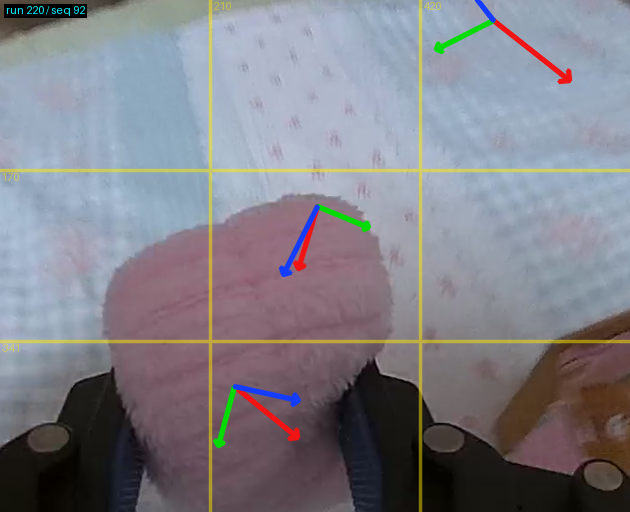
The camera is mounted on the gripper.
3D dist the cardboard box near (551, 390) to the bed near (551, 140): 26.6 centimeters
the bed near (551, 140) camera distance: 40.5 centimeters
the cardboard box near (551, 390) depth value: 20.3 centimeters
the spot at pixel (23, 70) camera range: 49.6 centimeters
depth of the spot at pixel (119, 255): 35.7 centimeters
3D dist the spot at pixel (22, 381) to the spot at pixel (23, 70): 36.0 centimeters
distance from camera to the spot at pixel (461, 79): 45.4 centimeters
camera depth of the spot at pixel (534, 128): 41.4 centimeters
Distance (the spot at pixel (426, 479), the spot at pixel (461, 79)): 43.2 centimeters
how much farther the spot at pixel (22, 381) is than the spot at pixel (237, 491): 19.9 centimeters
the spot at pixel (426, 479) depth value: 8.1 centimeters
